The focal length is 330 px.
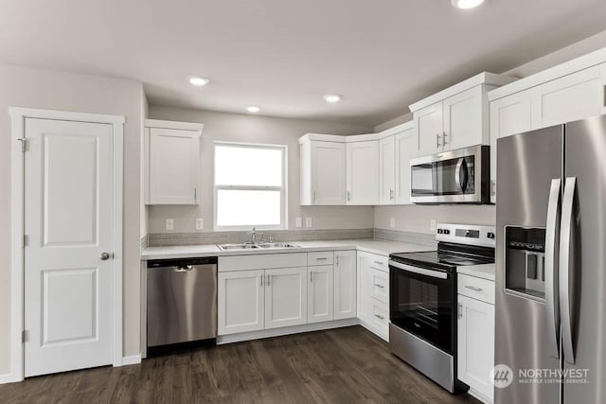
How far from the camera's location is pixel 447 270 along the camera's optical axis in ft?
7.95

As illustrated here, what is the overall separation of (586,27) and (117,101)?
3.47 metres

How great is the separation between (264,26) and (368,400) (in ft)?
8.52

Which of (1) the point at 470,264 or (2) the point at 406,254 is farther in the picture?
(2) the point at 406,254

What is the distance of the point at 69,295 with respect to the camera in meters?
2.75

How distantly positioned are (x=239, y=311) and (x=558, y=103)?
10.0ft

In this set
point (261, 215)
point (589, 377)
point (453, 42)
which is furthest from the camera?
point (261, 215)

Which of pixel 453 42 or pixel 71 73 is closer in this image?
pixel 453 42

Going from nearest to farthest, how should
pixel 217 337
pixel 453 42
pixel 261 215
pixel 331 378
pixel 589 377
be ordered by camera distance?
1. pixel 589 377
2. pixel 453 42
3. pixel 331 378
4. pixel 217 337
5. pixel 261 215

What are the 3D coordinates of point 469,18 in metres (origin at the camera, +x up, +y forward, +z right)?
(1.08, 1.96, 0.98)

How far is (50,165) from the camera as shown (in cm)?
271

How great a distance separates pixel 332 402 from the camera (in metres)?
2.32

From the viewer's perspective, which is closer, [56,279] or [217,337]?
[56,279]

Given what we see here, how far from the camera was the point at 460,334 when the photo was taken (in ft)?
7.72

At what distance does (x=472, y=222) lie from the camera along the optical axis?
305 centimetres

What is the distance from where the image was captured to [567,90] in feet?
6.50

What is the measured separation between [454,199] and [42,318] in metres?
3.47

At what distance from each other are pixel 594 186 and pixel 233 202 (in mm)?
3341

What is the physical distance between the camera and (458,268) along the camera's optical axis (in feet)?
7.84

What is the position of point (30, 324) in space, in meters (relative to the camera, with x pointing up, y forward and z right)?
(-0.98, 2.66, -2.17)

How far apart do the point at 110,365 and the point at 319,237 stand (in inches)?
101

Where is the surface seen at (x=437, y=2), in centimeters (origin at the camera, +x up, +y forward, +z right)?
(108, 180, 73)

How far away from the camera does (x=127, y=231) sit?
2.91 metres
